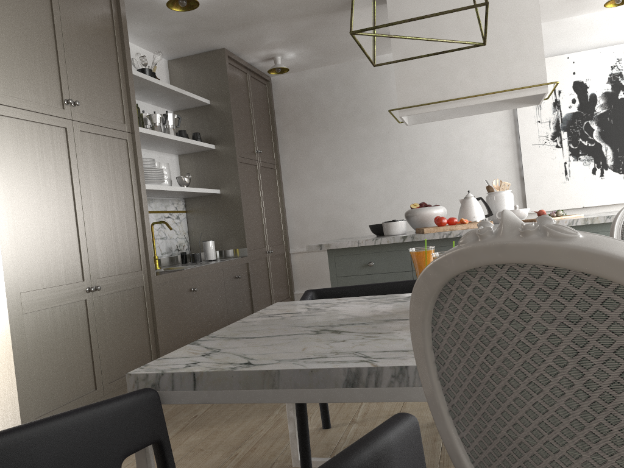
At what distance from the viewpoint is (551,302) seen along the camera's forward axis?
454 millimetres

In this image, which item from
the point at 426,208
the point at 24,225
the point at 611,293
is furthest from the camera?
the point at 426,208

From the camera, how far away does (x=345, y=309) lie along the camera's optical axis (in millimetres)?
1589

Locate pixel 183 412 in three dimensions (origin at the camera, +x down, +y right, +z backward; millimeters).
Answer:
(873, -632, -2648)

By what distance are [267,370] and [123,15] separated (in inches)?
110

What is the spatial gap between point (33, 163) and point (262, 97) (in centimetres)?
310

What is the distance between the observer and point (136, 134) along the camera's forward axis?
123 inches

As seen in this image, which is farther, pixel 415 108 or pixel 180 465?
pixel 415 108

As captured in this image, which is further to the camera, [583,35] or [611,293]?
[583,35]

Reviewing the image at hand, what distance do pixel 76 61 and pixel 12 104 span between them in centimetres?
54

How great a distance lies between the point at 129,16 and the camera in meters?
3.63

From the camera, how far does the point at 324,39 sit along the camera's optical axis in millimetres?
4497

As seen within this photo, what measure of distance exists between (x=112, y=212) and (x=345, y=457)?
2571 mm

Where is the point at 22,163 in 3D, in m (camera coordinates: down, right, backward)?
(-0.31, -1.26, -2.35)

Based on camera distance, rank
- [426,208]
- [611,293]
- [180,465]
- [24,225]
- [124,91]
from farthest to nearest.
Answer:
[426,208], [124,91], [24,225], [180,465], [611,293]

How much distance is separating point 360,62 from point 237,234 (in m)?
2.09

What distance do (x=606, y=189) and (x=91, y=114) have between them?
4.04 m

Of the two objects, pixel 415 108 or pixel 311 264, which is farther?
pixel 311 264

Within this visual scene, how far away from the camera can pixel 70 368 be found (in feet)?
8.20

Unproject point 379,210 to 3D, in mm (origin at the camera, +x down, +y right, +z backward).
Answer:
(-225, 645, -5178)

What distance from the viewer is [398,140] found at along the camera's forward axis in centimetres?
509

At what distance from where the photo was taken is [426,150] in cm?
502

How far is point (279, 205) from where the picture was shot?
5.37 metres
